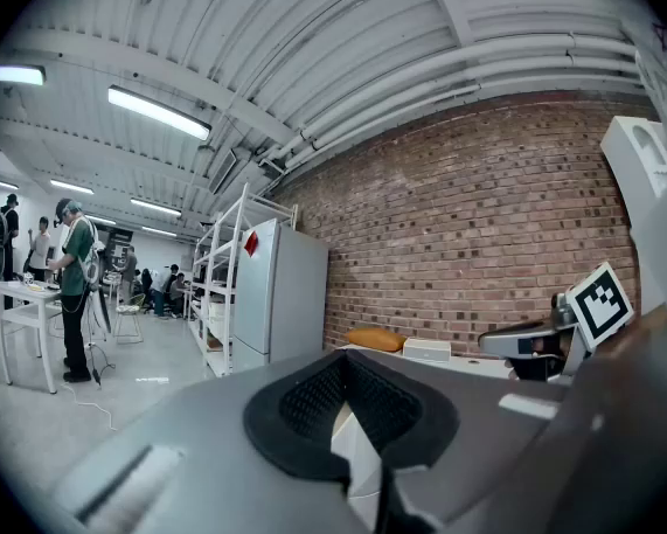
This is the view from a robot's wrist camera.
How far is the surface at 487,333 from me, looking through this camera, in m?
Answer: 0.176
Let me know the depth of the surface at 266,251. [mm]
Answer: 1079
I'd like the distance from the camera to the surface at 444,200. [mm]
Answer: 984
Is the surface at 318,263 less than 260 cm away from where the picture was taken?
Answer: yep
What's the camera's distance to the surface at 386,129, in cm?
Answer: 137.5
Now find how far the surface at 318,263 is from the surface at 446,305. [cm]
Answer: 95.9
